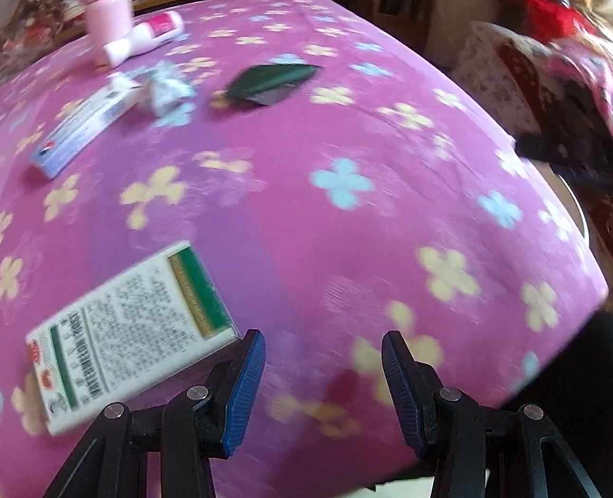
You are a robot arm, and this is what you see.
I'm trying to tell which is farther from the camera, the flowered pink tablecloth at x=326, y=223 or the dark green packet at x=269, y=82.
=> the dark green packet
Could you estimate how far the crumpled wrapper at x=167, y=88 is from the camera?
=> 19.1 centimetres
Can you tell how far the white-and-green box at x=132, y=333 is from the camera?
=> 9.8 centimetres
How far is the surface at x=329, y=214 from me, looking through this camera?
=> 17.0 centimetres
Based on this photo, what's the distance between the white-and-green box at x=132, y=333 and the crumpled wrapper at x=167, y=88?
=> 19.2 centimetres
